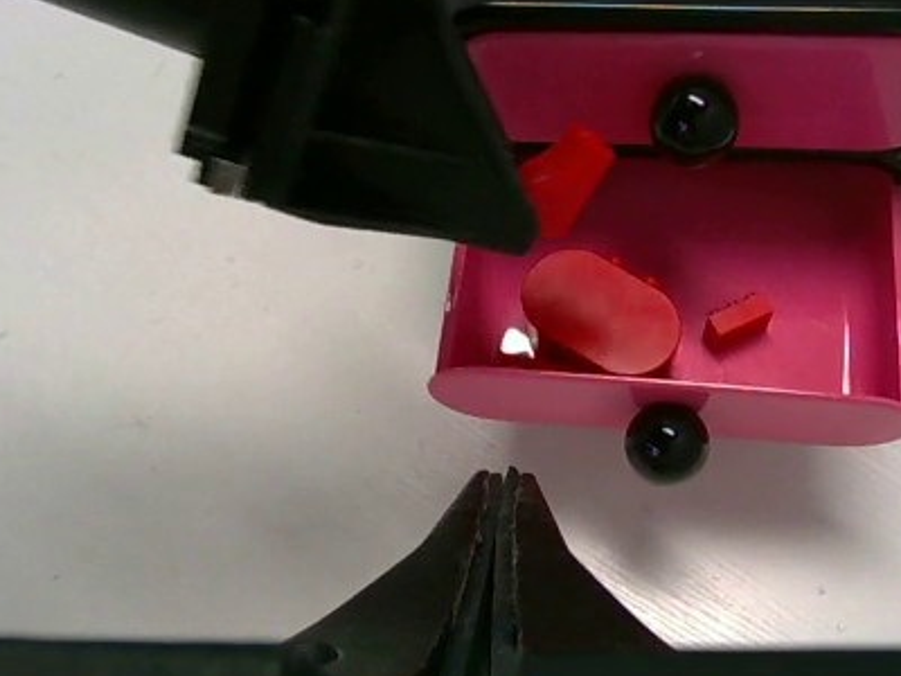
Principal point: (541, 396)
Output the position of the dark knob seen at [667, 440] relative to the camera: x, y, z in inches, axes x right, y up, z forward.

(1.7, -0.6, 12.2)

